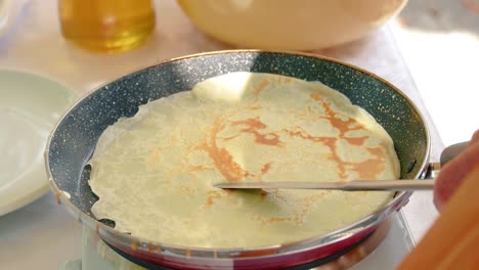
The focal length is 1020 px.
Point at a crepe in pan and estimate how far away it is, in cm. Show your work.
Position in the image: (240, 149)
Endpoints: (89, 180), (393, 149)
Size in the image = sqrt((393 - 89)**2 + (180 - 149)**2) = 306 px
Real size ~ 23.9 cm
Depth = focal length * real size / size in the image = 1020 * 23.9 / 306 = 79.7 cm
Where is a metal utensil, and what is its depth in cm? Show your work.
Position in the image: (339, 185)
Endpoints: (214, 185), (433, 185)
Size in the image = 433 - 214 = 219 px
Real size ~ 14.0 cm
Depth = focal length * real size / size in the image = 1020 * 14.0 / 219 = 65.2 cm
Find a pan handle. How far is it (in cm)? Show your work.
Position in the image: (444, 160)
Endpoints: (422, 177), (468, 141)
Size in the image = sqrt((468 - 422)**2 + (177 - 141)**2) = 58 px
Real size ~ 3.9 cm
Depth = focal length * real size / size in the image = 1020 * 3.9 / 58 = 68.6 cm
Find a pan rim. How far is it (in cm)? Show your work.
Position in the image: (274, 249)
Endpoints: (50, 184), (422, 172)
Size in the image = sqrt((422 - 50)**2 + (184 - 172)**2) = 372 px
Real size ~ 24.0 cm
Depth = focal length * real size / size in the image = 1020 * 24.0 / 372 = 65.8 cm
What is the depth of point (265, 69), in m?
0.886
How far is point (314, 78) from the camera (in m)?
0.876
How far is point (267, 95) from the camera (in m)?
0.876
